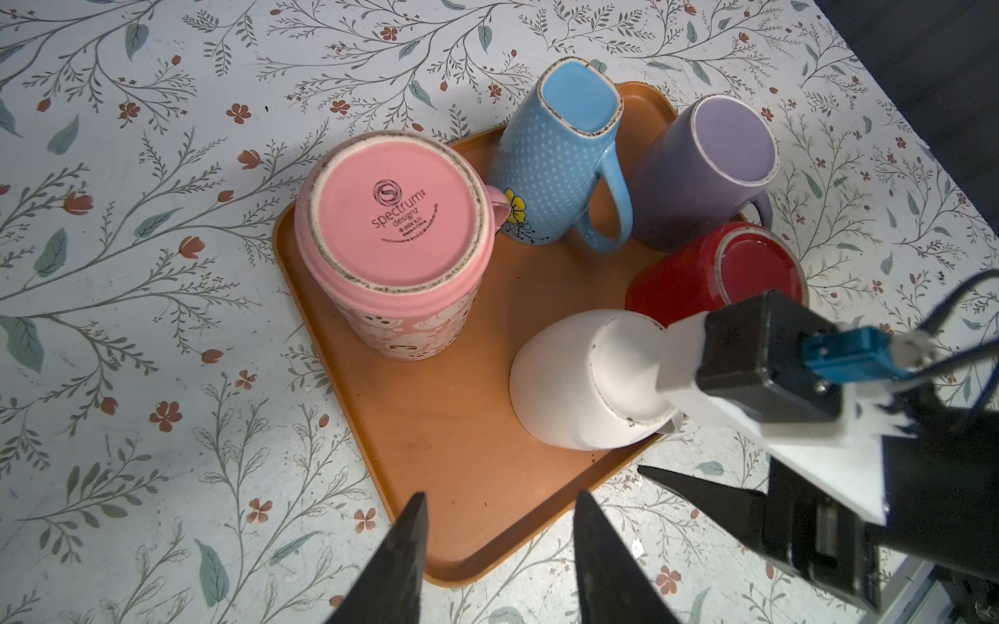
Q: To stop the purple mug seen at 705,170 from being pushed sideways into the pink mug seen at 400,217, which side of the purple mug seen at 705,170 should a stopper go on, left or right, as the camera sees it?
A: left
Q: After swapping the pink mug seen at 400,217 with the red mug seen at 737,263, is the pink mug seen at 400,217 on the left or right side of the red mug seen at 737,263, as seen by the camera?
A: right
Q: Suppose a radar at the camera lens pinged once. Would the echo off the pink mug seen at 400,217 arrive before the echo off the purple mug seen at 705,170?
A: yes
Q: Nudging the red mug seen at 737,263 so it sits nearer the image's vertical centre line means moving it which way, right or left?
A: left
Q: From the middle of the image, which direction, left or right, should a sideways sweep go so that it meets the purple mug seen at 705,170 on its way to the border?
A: right
